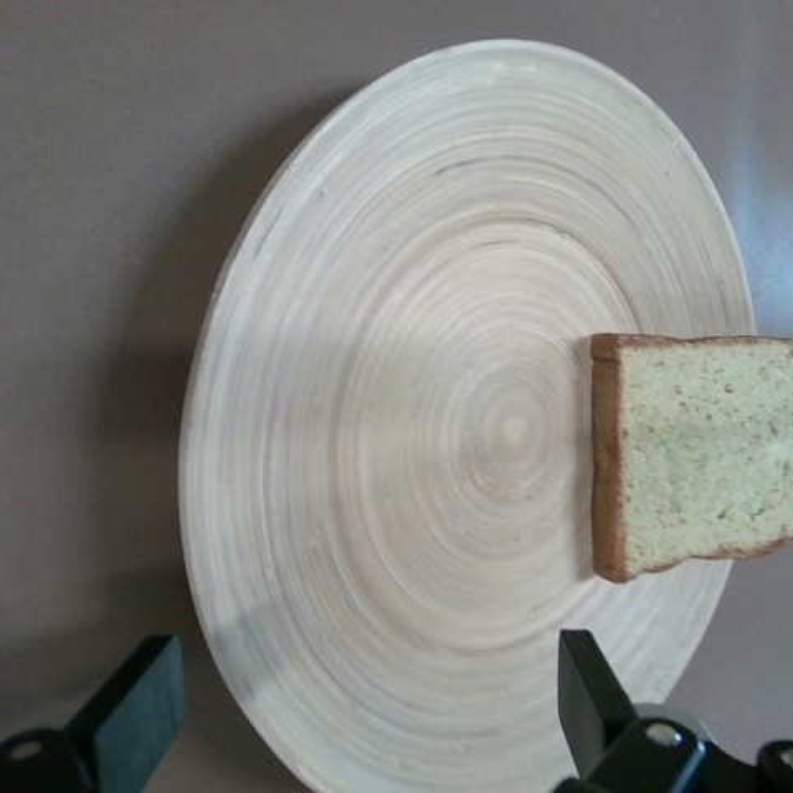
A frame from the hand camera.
Input: Sideways, where's the plate at (498, 207) compared to the fingertips in centimetres?
Output: right 4.4
Input: Sideways, where's the bread at (717, 433) compared to the fingertips in centimetres?
Output: right 15.9
Input: What is the forward (approach-axis) distance from the jaw tips to the plate at (498, 207) in centimetres? Just the number.
Output: 10.3
Input: From the camera's perspective on the wrist, up or down to point at the bread at (717, 433)?
Output: up
Input: would 34 centimetres of forward travel leave the gripper short of the bread at (717, 433)
Output: no
Input: I'd like to know the vertical offset, gripper frame, from my fingers' line to the plate at (498, 207). (Unit: centimetres)
Output: up 13.2
